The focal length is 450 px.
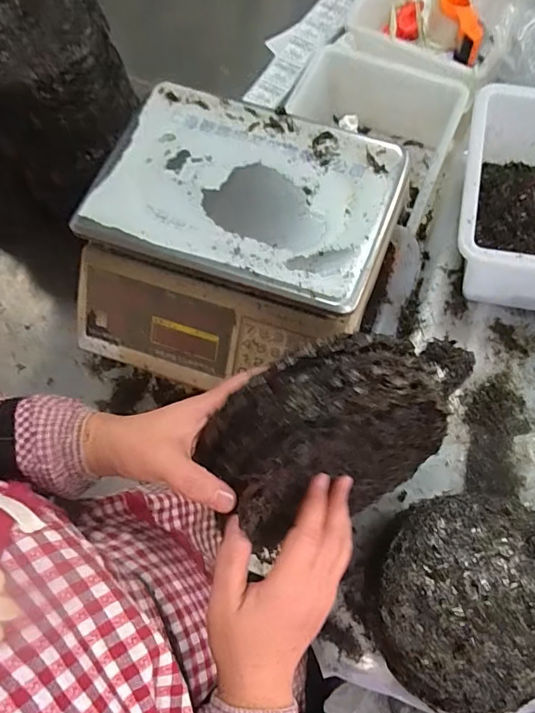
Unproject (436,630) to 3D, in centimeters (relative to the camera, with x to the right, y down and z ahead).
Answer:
(16.3, 26.6, 36.7)

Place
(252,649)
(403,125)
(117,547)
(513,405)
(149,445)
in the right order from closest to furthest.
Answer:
(252,649) → (149,445) → (117,547) → (513,405) → (403,125)

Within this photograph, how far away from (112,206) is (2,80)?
21.9cm

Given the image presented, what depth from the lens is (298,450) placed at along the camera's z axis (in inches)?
10.38

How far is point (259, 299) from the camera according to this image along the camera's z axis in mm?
535

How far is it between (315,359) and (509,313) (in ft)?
1.362

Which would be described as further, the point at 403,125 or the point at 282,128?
the point at 403,125

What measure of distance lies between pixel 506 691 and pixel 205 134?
68.0cm

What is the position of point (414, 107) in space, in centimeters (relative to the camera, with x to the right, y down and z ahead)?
(28.7, -43.7, 91.7)

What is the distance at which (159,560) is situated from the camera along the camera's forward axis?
384 millimetres

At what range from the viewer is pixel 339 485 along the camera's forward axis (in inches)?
12.92

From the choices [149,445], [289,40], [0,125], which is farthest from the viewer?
[289,40]

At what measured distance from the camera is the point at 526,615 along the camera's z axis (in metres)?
0.350

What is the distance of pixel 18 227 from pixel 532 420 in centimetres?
87.6

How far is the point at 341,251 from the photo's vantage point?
514 millimetres

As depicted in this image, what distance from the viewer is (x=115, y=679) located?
23.1cm

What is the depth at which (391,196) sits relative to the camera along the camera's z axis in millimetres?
556

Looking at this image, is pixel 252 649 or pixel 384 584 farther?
pixel 384 584

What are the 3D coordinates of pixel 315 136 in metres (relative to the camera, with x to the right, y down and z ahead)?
(0.066, -0.240, 0.591)

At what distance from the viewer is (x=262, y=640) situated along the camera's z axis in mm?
263

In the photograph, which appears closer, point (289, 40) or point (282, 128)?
point (282, 128)

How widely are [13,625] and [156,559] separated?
0.181 metres

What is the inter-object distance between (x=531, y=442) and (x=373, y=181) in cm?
36.2
